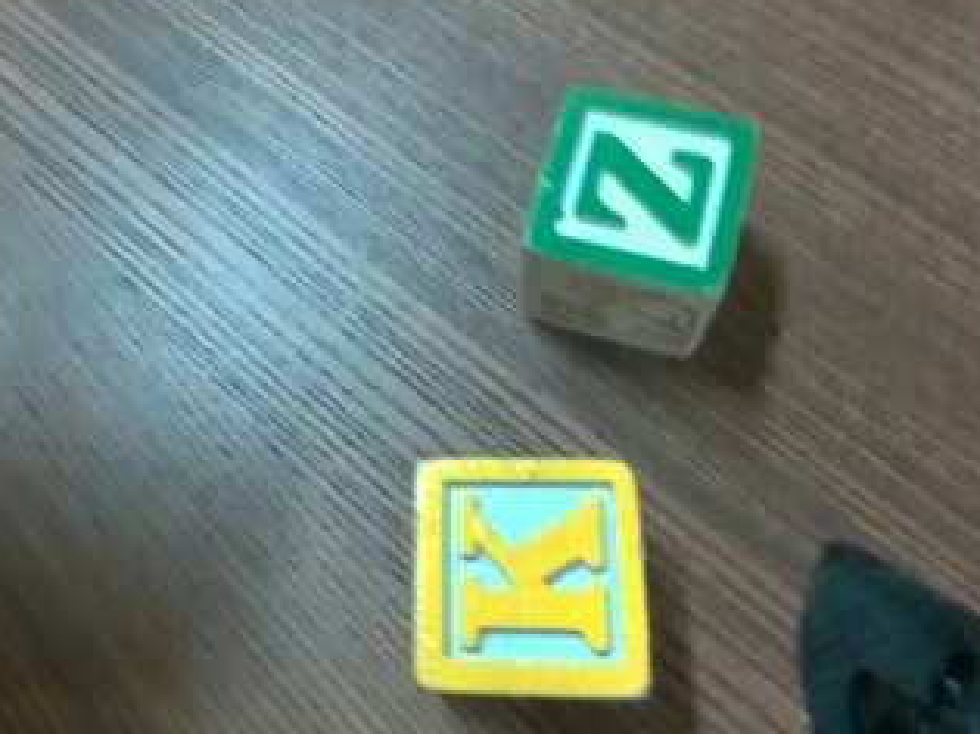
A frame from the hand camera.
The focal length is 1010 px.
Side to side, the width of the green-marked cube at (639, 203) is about 3.2 centimeters.
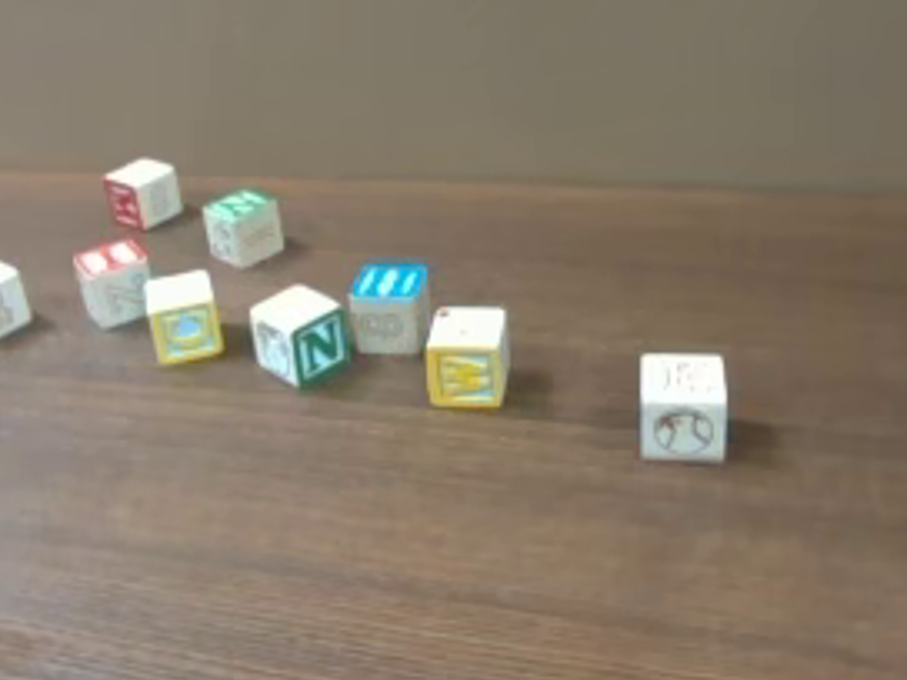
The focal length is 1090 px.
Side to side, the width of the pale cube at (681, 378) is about 3.0 centimeters.
